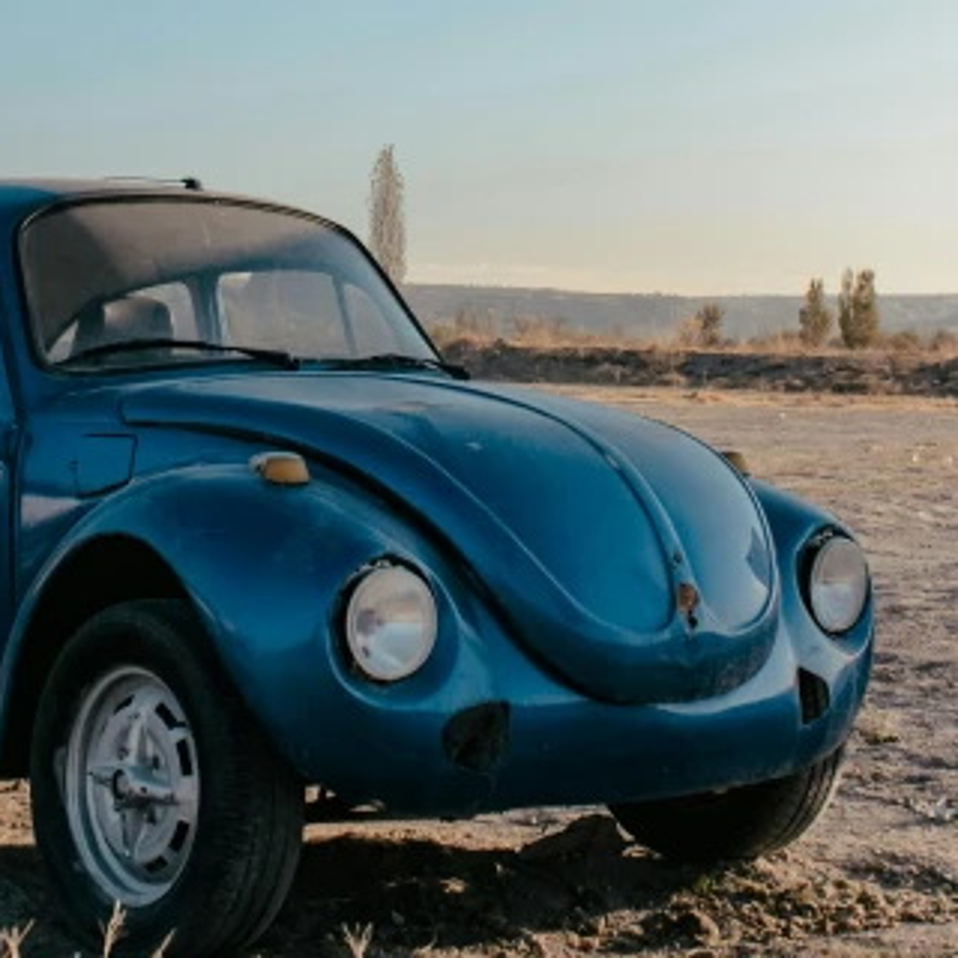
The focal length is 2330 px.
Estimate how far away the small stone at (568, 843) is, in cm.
609.0
